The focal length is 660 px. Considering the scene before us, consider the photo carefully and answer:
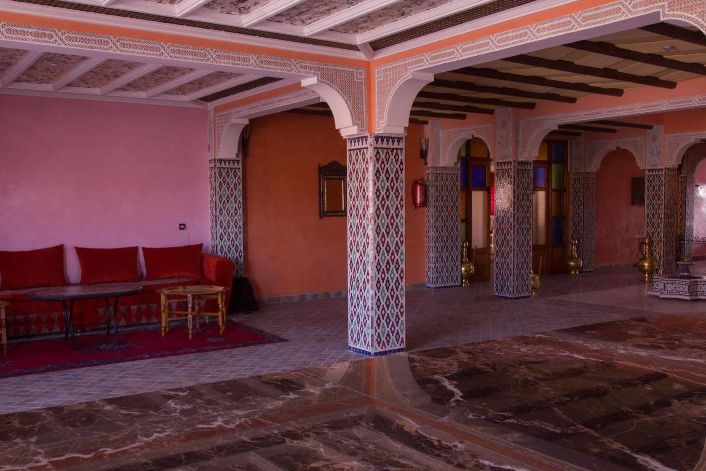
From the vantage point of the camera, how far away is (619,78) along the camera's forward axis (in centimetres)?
800

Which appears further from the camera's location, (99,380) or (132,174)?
(132,174)

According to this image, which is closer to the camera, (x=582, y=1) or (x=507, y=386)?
(x=507, y=386)

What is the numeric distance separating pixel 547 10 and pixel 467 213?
7.98 m

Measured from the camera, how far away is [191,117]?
9.92 metres

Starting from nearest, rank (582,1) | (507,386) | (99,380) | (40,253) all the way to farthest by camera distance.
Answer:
(507,386)
(582,1)
(99,380)
(40,253)

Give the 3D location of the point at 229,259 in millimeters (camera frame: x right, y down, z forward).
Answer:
(-1723, 344, 9309)

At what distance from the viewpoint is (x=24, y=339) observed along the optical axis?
7.83m

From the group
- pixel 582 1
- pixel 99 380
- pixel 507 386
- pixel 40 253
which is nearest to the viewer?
pixel 507 386

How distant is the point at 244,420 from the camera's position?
5.49ft

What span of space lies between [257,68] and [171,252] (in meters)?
4.16

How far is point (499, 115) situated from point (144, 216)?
5804 mm

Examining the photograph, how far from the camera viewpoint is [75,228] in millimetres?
9037

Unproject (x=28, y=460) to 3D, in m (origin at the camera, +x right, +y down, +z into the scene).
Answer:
(-0.70, 0.49, 1.45)

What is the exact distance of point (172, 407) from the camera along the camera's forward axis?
5.92 feet

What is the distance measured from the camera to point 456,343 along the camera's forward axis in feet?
23.7

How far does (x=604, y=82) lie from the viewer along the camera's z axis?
9.05 metres

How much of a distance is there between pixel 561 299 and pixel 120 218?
22.1 ft

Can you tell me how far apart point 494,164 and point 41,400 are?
313 inches

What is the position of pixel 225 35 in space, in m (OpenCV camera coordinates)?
(-1.13, -1.77, 5.92)

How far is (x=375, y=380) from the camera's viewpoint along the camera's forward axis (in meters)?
2.01

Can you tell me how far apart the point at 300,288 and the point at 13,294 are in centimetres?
431
